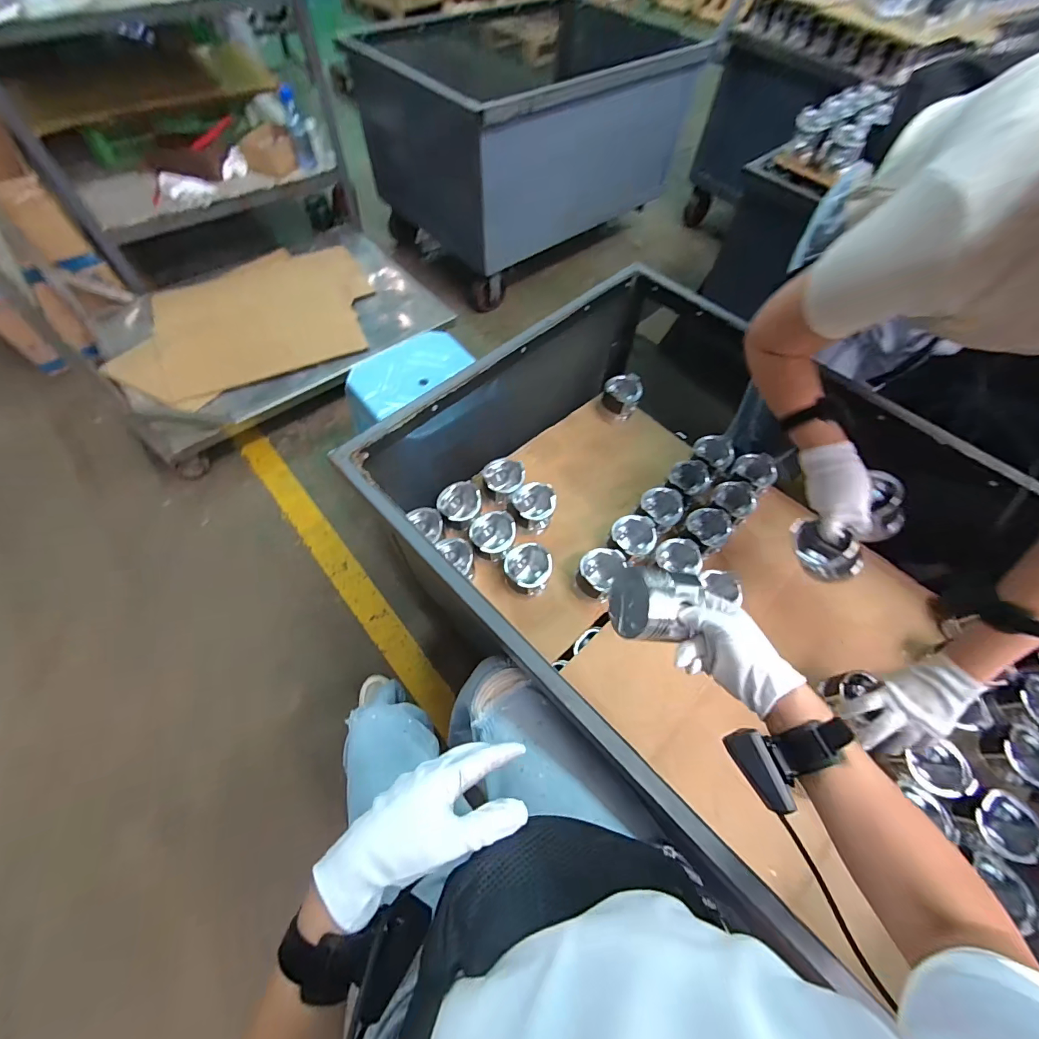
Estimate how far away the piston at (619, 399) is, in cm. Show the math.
Edge pixels: (623, 374), (623, 419)
Real size ≈ 10.5 cm
Apparent size = 419 - 374 = 45 px
Focal length ≈ 440 px
Distance = focal length × real size / apparent size = 440 × 10.5 / 45 = 102.7 cm
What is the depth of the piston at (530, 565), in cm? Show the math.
Edge pixels: (528, 542), (528, 595)
Real size ≈ 9.5 cm
Apparent size = 595 - 542 = 53 px
Distance = focal length × real size / apparent size = 440 × 9.5 / 53 = 78.9 cm
